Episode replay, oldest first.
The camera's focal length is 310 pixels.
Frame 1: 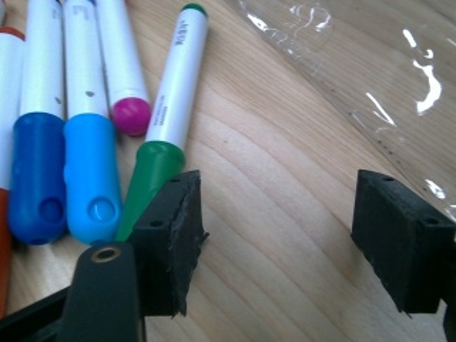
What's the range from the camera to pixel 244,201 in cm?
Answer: 11.6 cm
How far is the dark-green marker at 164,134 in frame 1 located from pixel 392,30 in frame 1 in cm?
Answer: 14.3 cm
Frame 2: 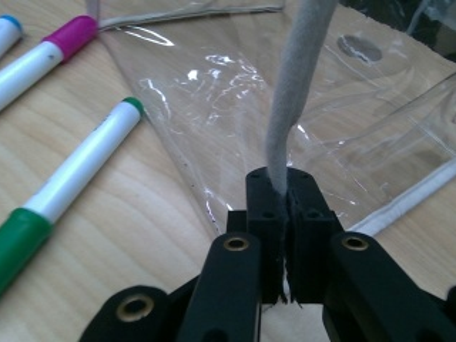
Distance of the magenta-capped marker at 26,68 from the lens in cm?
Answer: 19.8 cm
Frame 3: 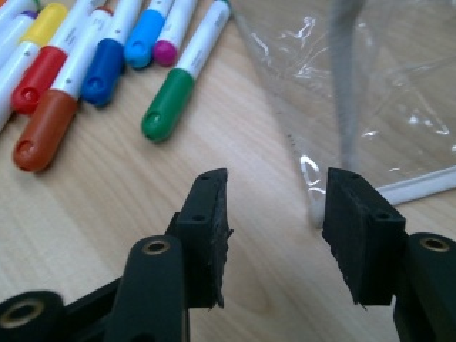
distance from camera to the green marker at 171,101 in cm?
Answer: 17.0 cm
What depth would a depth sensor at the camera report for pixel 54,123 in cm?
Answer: 16.4 cm
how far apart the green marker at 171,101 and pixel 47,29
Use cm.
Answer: 10.8 cm
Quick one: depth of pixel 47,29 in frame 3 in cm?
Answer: 20.7 cm
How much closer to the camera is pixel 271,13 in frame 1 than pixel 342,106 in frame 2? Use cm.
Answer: 6.6 cm
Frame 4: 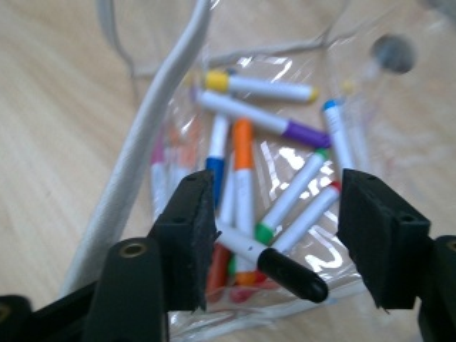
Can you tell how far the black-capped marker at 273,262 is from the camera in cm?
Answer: 21.3 cm
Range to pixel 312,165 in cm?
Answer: 26.9 cm
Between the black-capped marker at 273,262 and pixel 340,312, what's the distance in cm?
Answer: 9.3 cm
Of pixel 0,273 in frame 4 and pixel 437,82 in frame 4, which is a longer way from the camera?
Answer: pixel 437,82 in frame 4
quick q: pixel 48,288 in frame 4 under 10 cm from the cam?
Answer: no
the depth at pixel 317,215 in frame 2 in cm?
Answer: 7.9 cm
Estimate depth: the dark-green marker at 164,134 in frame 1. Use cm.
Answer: 11.6 cm
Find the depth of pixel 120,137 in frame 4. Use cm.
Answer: 28.8 cm
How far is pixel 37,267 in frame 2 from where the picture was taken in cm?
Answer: 13.8 cm
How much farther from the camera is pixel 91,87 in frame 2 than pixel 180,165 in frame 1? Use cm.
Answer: 9.8 cm
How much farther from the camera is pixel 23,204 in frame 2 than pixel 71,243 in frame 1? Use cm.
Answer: 3.7 cm
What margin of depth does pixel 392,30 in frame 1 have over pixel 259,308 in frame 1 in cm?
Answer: 7.0 cm
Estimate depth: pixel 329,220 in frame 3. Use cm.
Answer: 9.5 cm
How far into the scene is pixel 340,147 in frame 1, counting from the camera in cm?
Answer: 12.8 cm
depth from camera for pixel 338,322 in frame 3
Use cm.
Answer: 12.3 cm
